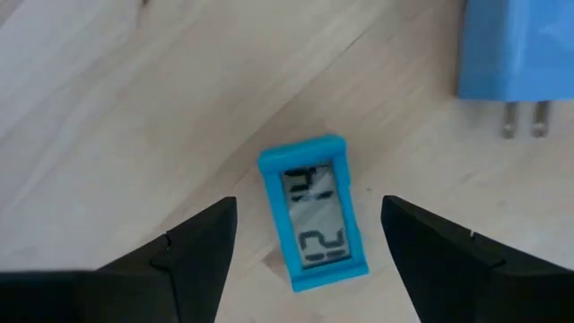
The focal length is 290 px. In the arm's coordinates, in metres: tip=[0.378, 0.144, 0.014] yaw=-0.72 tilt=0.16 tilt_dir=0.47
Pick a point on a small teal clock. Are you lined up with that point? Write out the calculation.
Small teal clock: at (303, 167)
Where the gripper would land: (308, 197)
Error right in the image ≈ -0.003 m
Error up in the image ≈ 0.013 m
Image right, in the arm's axes = (cos(yaw), sin(yaw)) = (cos(-0.72), sin(-0.72)) = (0.752, -0.659)
Image up, in the arm's axes = (-sin(yaw), cos(yaw)) = (0.659, 0.752)
Move = error right · image right + error up · image up = -0.003 · (0.752, -0.659) + 0.013 · (0.659, 0.752) = (0.006, 0.012) m
Goal = tip + move = (0.378, 0.144) + (0.006, 0.012) = (0.384, 0.156) m
Length of the move = √(0.006² + 0.012²) = 0.013 m
Lined up (within 0.02 m)? 0.013 < 0.02, so yes
